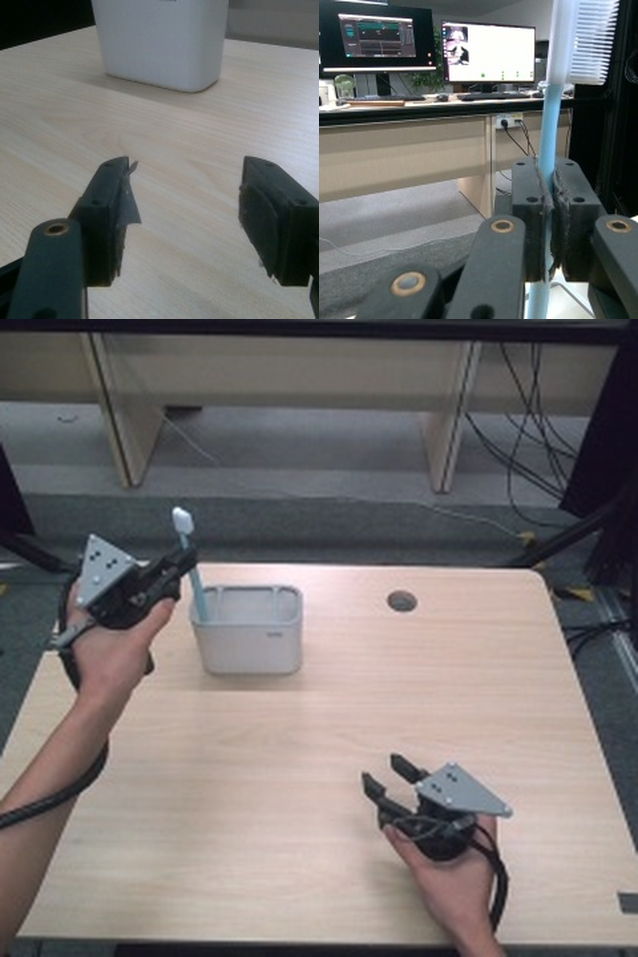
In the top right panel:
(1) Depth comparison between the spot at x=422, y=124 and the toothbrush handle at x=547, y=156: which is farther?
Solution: the spot at x=422, y=124
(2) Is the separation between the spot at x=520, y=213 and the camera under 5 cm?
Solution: no
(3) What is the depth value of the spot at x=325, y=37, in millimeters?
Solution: about 1641 mm
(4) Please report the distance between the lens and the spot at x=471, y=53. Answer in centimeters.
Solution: about 182.4 cm
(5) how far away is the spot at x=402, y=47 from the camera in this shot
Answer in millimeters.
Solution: about 1780 mm
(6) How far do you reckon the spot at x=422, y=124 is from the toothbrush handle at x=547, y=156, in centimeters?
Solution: about 146.6 cm
